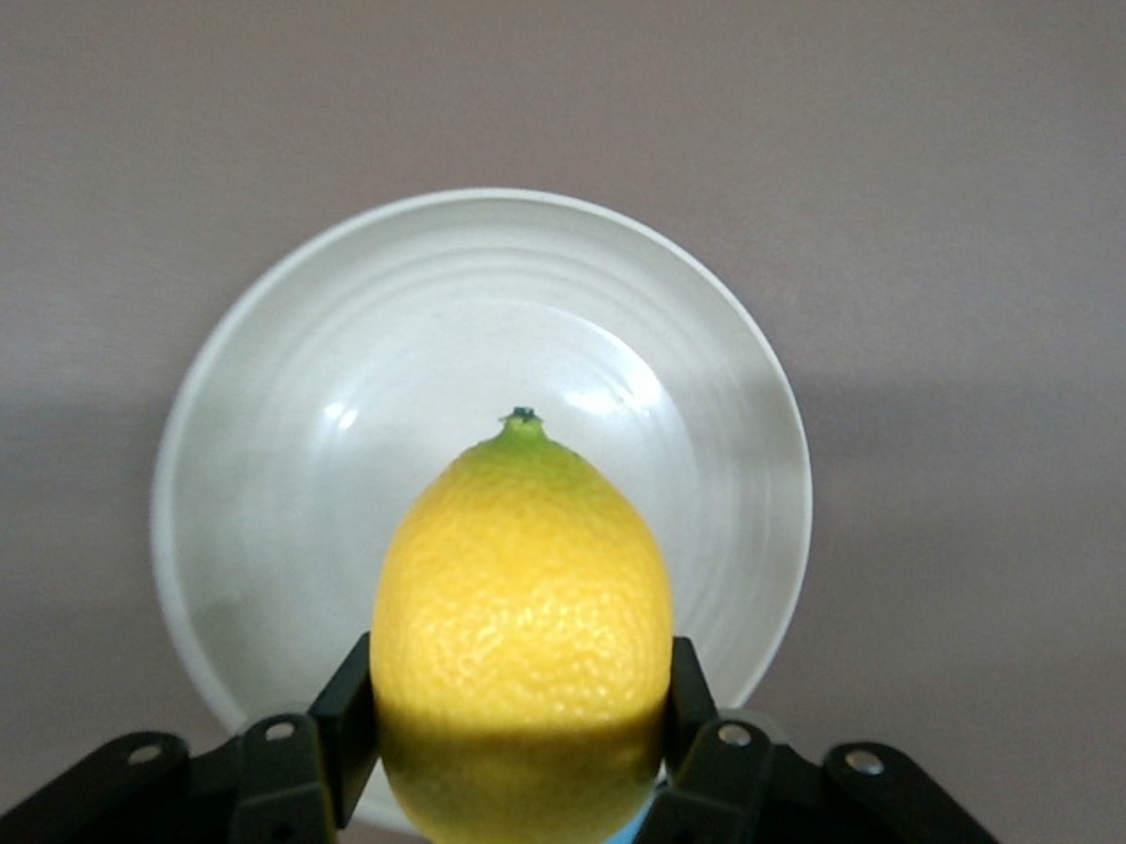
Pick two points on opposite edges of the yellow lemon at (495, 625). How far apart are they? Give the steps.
Actual size ≈ 5.9 cm
Edges: (372, 625), (672, 625)
Size in the image = 672 - 372 = 300 px
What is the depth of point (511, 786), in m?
0.119
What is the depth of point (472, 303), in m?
0.212
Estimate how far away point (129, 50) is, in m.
0.201
